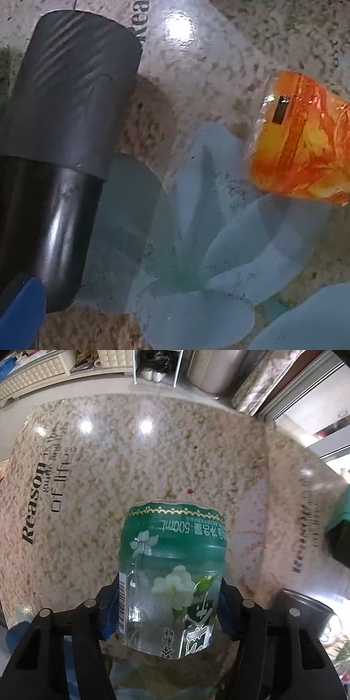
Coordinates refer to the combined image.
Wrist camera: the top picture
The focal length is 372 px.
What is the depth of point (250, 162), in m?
0.18
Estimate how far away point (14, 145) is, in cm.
18.3
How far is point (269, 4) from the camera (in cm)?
25.6
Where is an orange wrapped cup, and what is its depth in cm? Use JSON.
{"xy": [312, 139], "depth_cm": 15.9}
